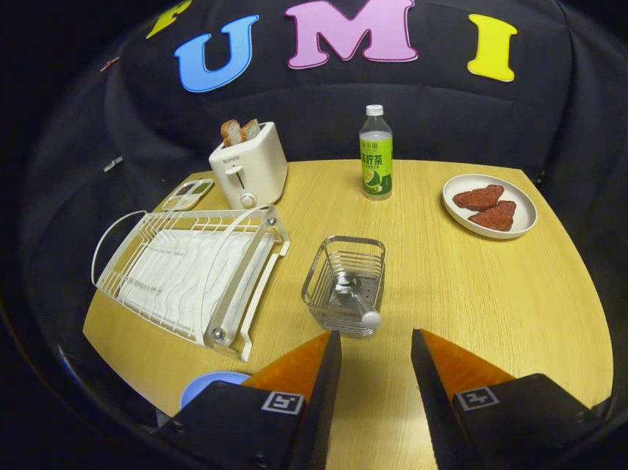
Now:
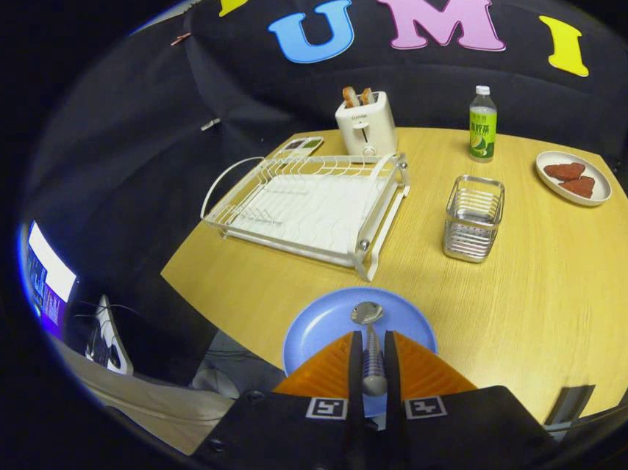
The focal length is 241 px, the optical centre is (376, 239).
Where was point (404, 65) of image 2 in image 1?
[301, 87]
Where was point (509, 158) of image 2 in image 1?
[411, 190]
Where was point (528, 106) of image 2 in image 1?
[438, 123]
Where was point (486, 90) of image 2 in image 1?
[378, 110]
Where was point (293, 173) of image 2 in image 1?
[173, 229]
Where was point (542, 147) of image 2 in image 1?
[452, 170]
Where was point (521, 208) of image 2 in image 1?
[422, 253]
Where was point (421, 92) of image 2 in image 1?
[318, 117]
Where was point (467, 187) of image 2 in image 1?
[339, 249]
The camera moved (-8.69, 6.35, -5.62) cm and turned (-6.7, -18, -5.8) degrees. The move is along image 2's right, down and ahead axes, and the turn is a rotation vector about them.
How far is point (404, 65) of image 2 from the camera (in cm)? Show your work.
Same point in image 1: (301, 87)
Lens distortion: too large to triangulate
Estimated depth ≈ 53.9 cm
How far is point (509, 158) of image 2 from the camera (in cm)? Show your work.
Same point in image 1: (411, 190)
Lens distortion: too large to triangulate
Estimated depth ≈ 49.0 cm
